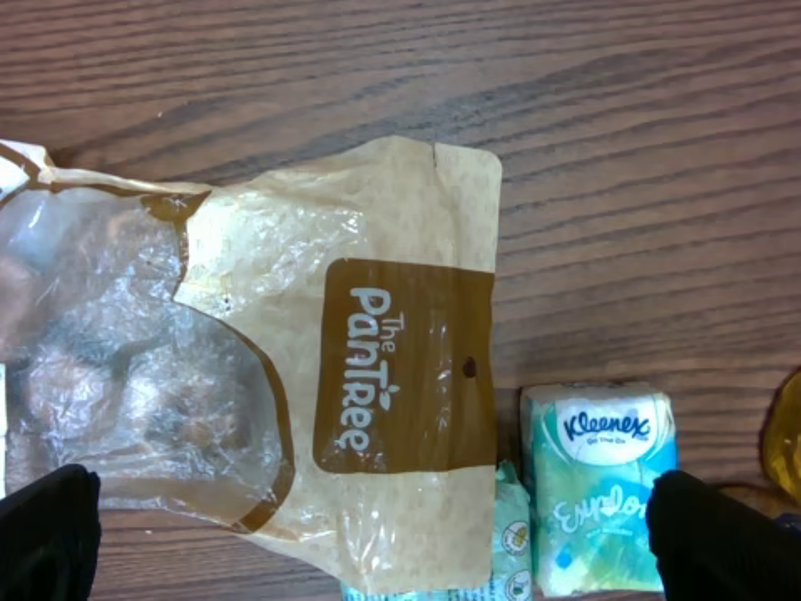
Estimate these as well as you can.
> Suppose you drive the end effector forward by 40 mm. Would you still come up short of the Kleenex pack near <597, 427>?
Yes.
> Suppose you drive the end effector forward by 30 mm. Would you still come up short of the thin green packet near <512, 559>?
Yes.
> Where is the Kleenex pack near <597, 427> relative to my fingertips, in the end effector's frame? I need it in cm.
Right: 7.4 cm / down: 5.2 cm / forward: 8.6 cm.
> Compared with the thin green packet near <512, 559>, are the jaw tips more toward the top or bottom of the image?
Top.
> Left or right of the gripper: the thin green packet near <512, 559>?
Right.
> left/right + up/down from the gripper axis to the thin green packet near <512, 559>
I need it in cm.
Right: 4.4 cm / down: 9.7 cm.
